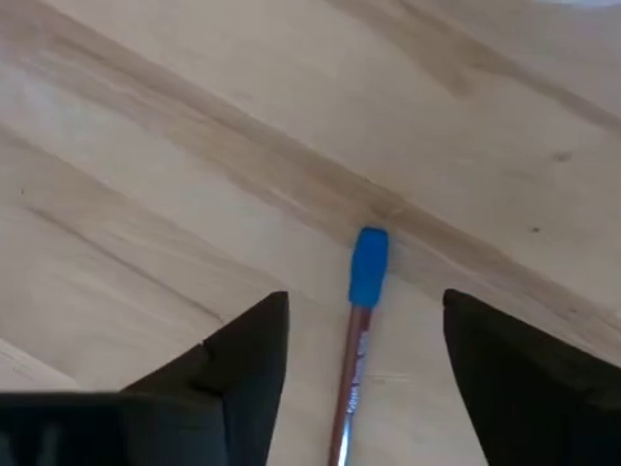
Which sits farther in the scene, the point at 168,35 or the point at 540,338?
the point at 168,35

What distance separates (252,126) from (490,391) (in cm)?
9.7

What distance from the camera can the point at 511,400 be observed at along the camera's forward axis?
7.3cm

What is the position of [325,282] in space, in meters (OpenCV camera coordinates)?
(0.005, 0.017, 0.143)

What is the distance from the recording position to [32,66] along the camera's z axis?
0.141m

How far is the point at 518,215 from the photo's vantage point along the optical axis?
121mm

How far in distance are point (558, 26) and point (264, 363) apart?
0.108 metres

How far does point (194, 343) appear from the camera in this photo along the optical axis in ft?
0.543

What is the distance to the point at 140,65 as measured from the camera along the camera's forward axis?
5.21 inches

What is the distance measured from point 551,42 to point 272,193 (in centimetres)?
8.9

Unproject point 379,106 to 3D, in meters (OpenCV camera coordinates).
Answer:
(0.020, -0.036, 0.120)

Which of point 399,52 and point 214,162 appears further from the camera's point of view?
point 214,162

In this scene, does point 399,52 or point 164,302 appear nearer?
point 399,52

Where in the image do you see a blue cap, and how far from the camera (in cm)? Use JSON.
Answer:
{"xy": [370, 264], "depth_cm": 13.1}

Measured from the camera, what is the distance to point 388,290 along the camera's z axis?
13.9 cm

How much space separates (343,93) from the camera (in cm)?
12.1

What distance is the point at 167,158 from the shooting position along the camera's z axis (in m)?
0.141

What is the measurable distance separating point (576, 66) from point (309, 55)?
71mm
